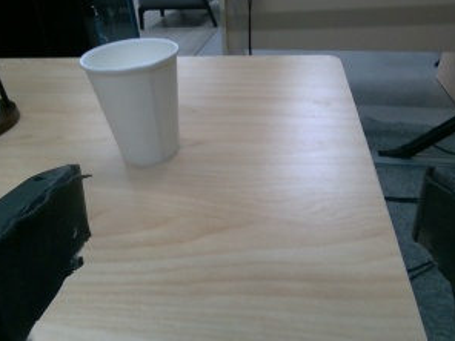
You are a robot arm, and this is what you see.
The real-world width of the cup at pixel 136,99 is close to 6 centimeters.
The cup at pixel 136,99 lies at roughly 25 centimeters from the camera.
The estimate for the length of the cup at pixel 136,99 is 11 centimeters.
